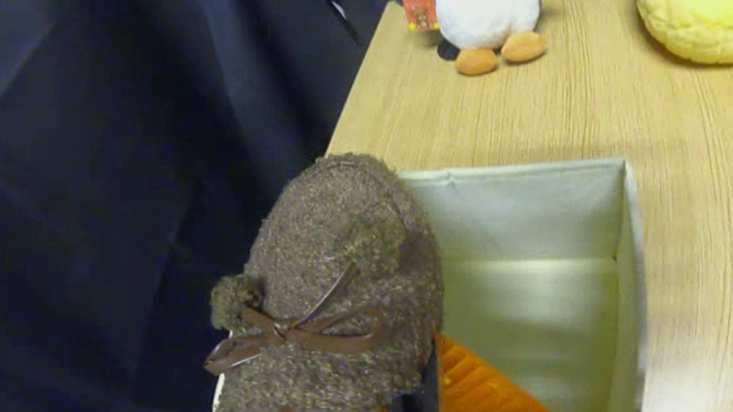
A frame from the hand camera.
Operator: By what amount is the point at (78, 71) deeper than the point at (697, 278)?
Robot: 10.7 in
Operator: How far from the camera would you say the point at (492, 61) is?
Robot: 17.5 in
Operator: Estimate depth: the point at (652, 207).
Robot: 12.1 in
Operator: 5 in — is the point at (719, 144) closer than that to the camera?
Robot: no
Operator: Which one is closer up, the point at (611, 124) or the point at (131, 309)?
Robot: the point at (611, 124)
